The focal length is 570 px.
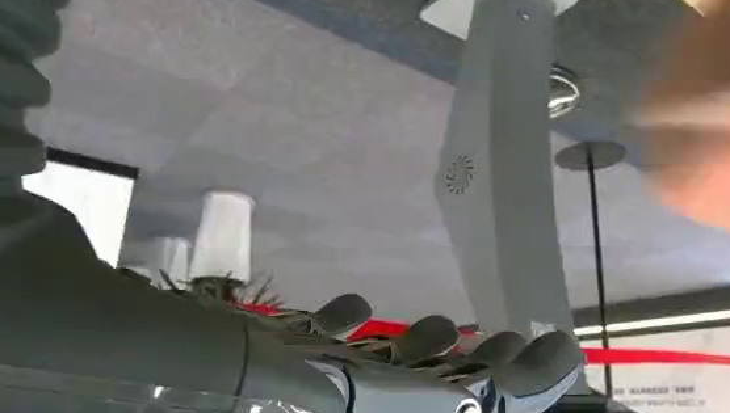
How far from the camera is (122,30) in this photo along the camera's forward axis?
5.500 ft

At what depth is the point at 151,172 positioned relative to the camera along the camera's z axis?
2.634 metres

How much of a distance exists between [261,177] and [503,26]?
159.1 cm

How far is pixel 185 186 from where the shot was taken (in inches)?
109.21

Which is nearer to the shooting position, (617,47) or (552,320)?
(552,320)

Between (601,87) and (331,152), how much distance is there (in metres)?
1.086

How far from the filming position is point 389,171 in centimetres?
252.5

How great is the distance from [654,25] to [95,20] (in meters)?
1.545

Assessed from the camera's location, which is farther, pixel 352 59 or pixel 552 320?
pixel 352 59

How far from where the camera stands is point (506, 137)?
1.227m

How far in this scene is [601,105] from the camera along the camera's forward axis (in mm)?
1928

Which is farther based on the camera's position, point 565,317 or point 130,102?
point 130,102

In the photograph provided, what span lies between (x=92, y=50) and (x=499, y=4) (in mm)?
1210

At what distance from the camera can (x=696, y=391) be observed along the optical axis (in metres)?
4.657

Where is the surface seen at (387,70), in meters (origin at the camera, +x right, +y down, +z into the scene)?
(0.076, -0.428, 1.786)

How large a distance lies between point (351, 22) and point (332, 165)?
993 mm

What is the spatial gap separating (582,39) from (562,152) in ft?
2.556

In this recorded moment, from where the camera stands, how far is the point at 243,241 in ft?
9.278

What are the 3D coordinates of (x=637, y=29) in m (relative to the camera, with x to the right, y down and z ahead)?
(0.765, -0.498, 1.523)

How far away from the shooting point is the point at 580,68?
5.654ft

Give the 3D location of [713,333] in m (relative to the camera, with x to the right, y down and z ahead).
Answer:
(3.032, 1.111, 4.637)
